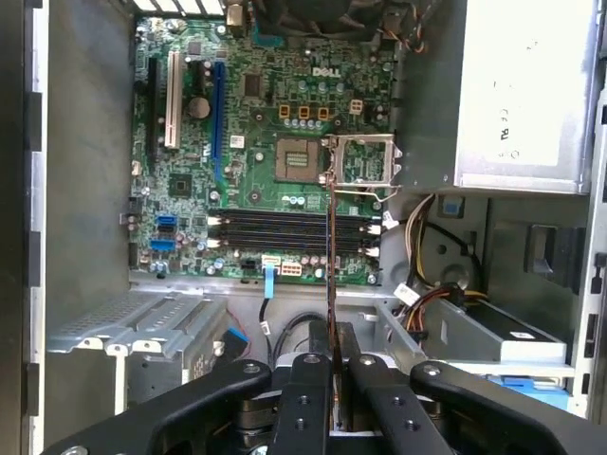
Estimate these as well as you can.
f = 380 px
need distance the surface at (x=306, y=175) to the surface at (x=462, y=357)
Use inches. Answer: 8.0 in.
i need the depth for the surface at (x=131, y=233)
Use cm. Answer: 36.2 cm.
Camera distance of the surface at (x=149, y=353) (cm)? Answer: 22.8 cm.
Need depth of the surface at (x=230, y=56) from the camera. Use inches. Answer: 13.9 in.
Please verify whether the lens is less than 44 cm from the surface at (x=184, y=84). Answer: Yes.
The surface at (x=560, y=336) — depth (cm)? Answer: 23.7 cm.
